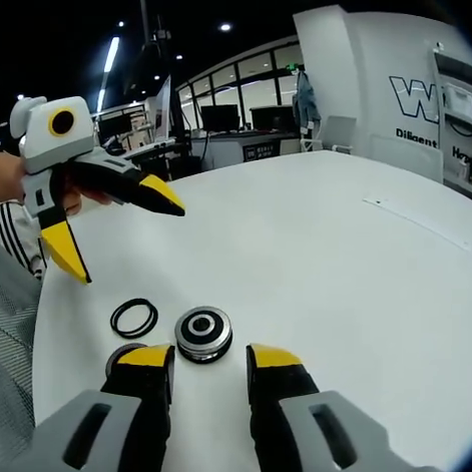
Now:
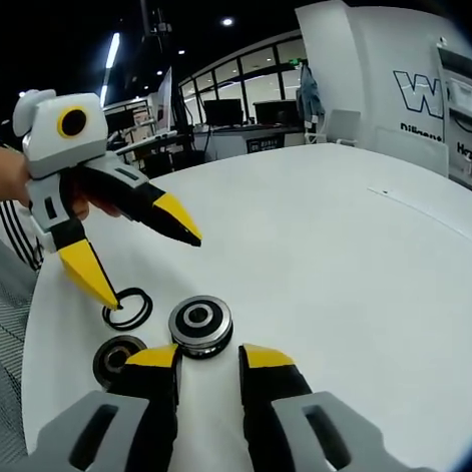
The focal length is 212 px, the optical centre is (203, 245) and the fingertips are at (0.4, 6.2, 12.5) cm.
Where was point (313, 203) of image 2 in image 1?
[307, 215]
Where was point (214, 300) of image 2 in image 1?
[216, 310]
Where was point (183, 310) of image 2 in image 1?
[188, 319]
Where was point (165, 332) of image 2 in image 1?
[171, 339]
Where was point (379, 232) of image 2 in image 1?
[371, 243]
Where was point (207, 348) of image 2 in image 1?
[209, 354]
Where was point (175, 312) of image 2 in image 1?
[180, 321]
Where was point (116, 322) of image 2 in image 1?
[124, 330]
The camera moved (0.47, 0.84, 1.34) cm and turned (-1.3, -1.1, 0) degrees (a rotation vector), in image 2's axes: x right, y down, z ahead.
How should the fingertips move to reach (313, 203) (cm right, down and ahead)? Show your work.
Match in image 1: (307, 215)
Lens distortion: too large to triangulate
Depth by eye ≈ 28.5 cm
Right of the camera ≈ 16.4 cm
Down from the camera ≈ -6.3 cm
From the fingertips = (right, down, depth) - fingertips = (16.4, -6.3, 28.5) - (0.4, 6.2, 12.5) = (16.0, -12.5, 16.0) cm
Between the fingers? no
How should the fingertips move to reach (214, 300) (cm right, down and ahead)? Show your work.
Match in image 1: (216, 310)
Lens distortion: small
With the camera's turn undone = (216, 310) rotated by (1.3, 1.1, 0) degrees = (220, 305)
Parallax in x = 220 - 214 = 6 px, too small to triangulate
Depth by eye ≈ 14.2 cm
Right of the camera = (x - centre x) · depth / focal length = (214 - 203) · 14.2 / 212 = 0.7 cm
Down from the camera = (y - centre y) · depth / focal length = (300 - 245) · 14.2 / 212 = 3.7 cm
From the fingertips = (right, down, depth) - fingertips = (0.7, 3.7, 14.2) - (0.4, 6.2, 12.5) = (0.3, -2.5, 1.7) cm
Between the fingers? no
